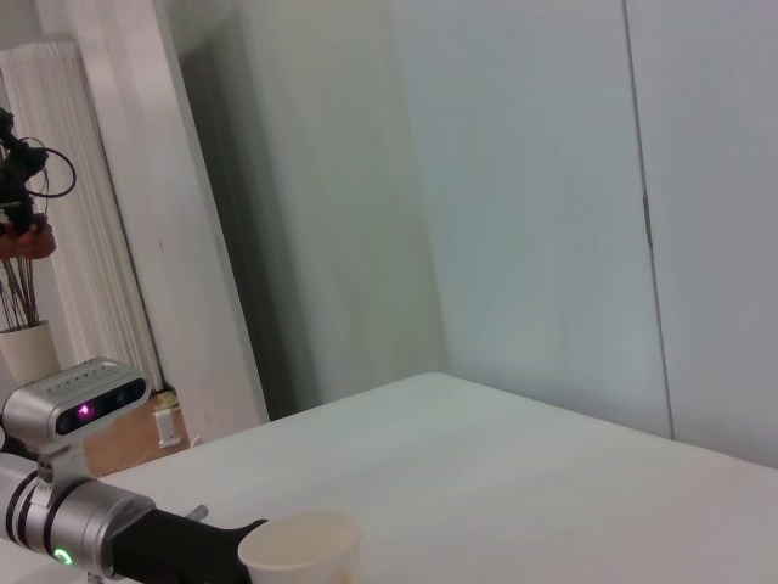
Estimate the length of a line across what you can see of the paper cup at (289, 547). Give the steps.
Physical span ≈ 7.4 cm
Edge pixels: (238, 547), (358, 547)
Span in the image = 358 - 238 = 120 px
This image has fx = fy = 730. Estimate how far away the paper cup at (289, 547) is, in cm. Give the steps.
Distance = focal length * physical span / span in the image = 730 * 7.4 / 120 = 45.0 cm
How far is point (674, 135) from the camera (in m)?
0.640
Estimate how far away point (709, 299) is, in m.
0.645
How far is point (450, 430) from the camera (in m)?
0.828
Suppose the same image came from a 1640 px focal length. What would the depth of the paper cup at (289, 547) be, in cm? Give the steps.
Distance = focal length * physical span / span in the image = 1640 * 7.4 / 120 = 101.1 cm
